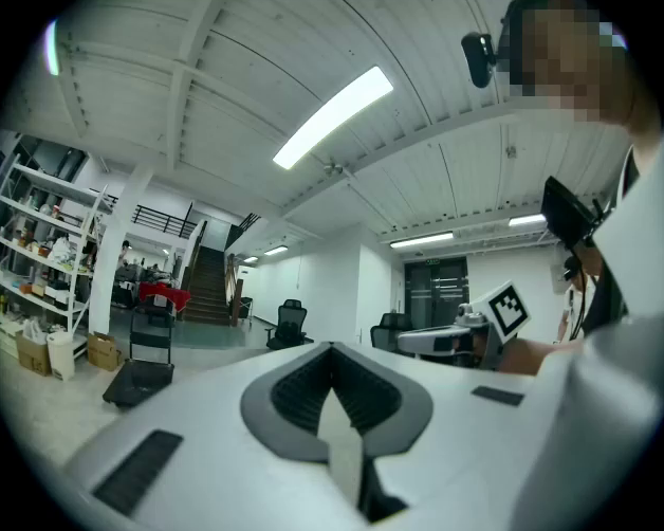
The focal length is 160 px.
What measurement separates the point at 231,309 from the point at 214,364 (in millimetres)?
2497

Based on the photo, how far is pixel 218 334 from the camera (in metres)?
2.658

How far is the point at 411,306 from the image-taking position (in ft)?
14.657

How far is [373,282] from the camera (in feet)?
10.660

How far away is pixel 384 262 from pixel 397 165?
2374 mm

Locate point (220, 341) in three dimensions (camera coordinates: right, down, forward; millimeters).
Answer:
(-1980, 1352, 2345)

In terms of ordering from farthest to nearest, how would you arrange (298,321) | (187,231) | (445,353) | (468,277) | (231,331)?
(187,231) > (468,277) > (231,331) > (298,321) > (445,353)

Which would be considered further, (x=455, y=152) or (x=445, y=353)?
(x=455, y=152)

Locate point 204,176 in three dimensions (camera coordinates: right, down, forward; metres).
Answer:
(-1.960, -1.378, 1.871)

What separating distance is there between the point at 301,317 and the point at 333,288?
0.912 meters

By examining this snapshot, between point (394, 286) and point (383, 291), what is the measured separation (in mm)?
977

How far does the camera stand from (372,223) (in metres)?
3.171

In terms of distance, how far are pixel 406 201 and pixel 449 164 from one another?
2.977 ft

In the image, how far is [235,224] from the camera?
821.7 cm

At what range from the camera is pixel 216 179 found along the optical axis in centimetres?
200.4

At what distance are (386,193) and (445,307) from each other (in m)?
3.614

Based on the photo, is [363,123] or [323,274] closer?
[363,123]

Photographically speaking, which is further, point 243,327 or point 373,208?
point 243,327

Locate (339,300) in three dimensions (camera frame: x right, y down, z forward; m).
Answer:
(0.153, 0.687, 3.038)

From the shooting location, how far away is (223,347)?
208.9 centimetres

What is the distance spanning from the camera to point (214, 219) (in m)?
7.397

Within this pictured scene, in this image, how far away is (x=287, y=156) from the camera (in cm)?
127.4

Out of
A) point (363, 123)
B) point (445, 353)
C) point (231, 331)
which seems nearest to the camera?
point (445, 353)
